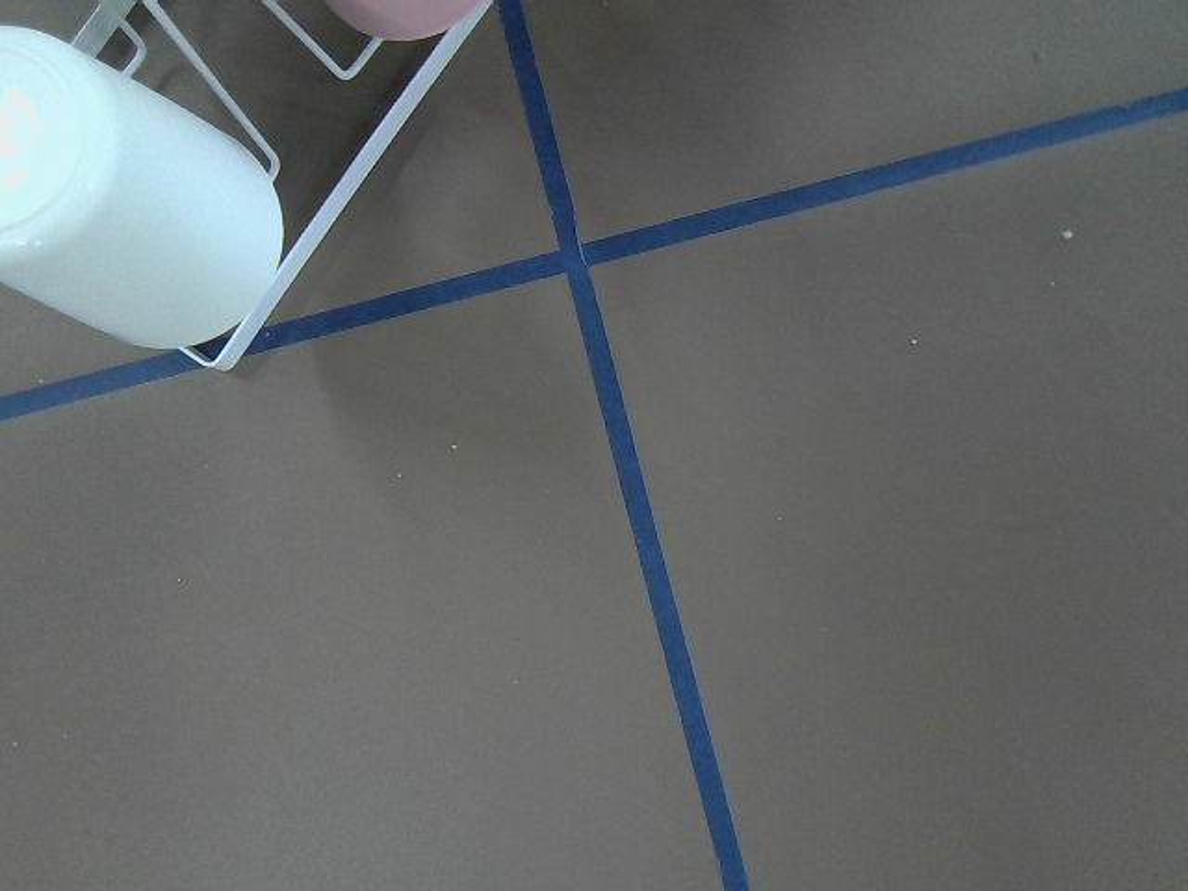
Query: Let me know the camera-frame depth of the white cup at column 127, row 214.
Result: 0.212 metres
